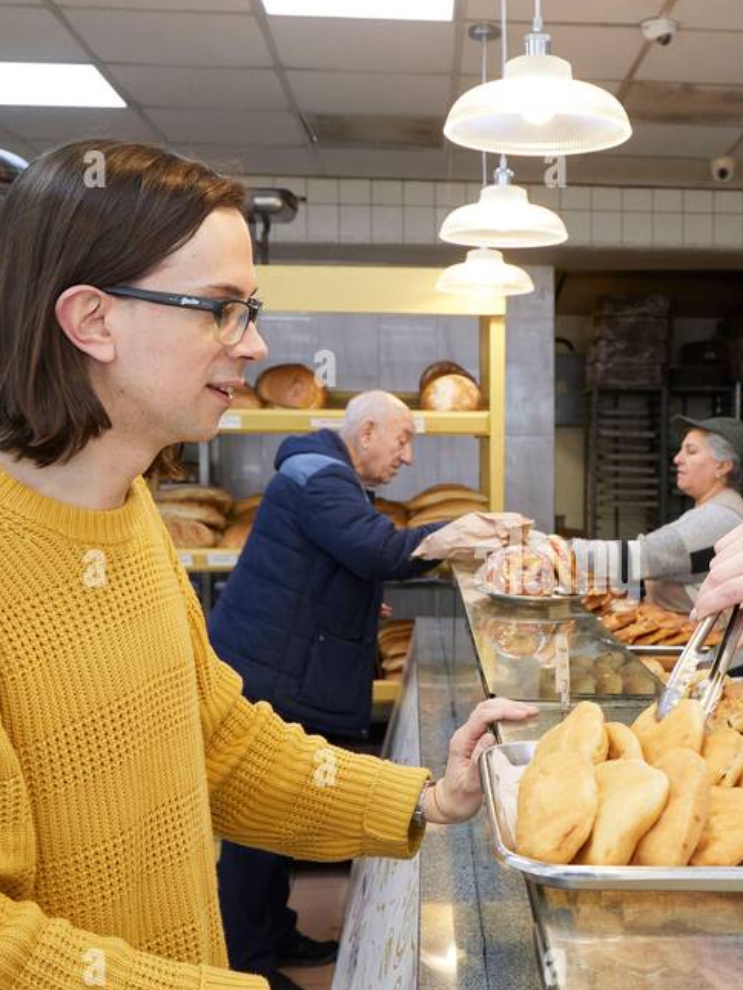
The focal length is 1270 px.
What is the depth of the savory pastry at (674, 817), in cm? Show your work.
Edges: (692, 751), (662, 867)
Real size: about 12.0 cm
Size in pixels = sqrt((692 - 662)^2 + (867 - 751)^2) = 120 px
Distance = focal length * real size / size in pixels = 1270 * 12.0 / 120 = 127.0 cm
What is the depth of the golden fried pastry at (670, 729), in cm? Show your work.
Edges: (636, 736), (706, 717)
Real size: about 8.8 cm
Size in pixels = sqrt((706 - 636)^2 + (736 - 717)^2) = 73 px
Distance = focal length * real size / size in pixels = 1270 * 8.8 / 73 = 153.1 cm
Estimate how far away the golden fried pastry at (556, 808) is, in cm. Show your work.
Edges: (559, 751), (559, 865)
Real size: about 11.5 cm
Size in pixels = 865 - 751 = 114 px
Distance = focal length * real size / size in pixels = 1270 * 11.5 / 114 = 128.1 cm
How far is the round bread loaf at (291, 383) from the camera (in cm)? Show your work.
Edges: (254, 386), (326, 387)
Real size: about 32.6 cm
Size in pixels = sqrt((326 - 254)^2 + (387 - 386)^2) = 72 px
Distance = focal length * real size / size in pixels = 1270 * 32.6 / 72 = 575.0 cm
